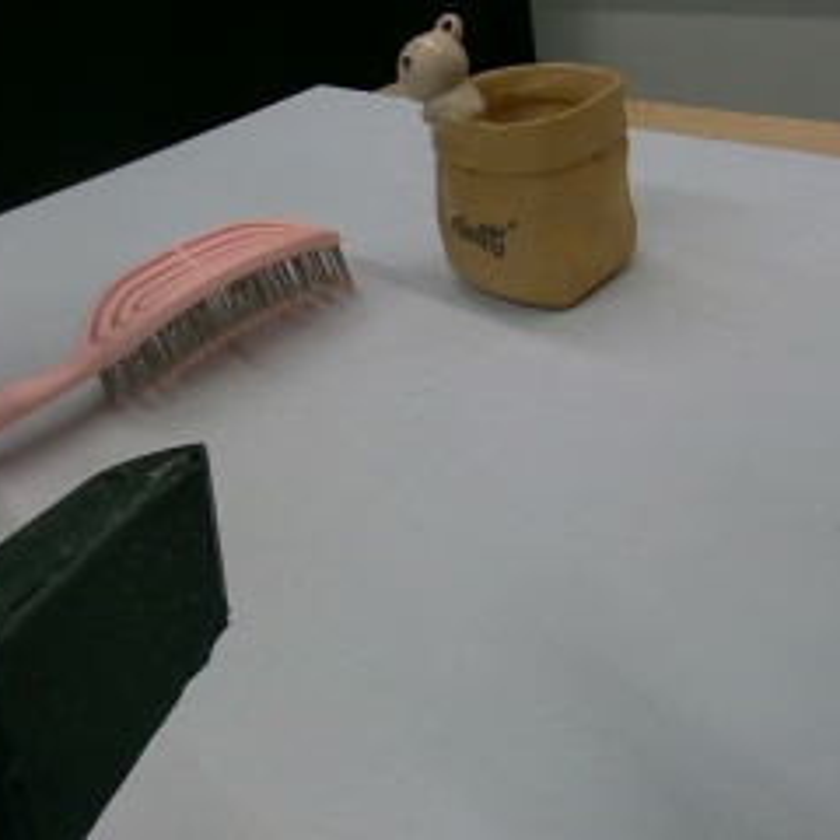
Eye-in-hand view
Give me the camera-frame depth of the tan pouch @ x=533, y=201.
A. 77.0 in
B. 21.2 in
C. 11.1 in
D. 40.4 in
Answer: C
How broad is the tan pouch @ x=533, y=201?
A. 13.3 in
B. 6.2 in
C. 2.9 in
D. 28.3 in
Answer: C
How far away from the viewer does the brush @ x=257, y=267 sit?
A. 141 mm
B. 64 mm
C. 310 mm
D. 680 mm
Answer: C
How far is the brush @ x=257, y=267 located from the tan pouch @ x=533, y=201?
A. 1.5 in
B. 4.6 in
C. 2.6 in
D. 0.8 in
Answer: B
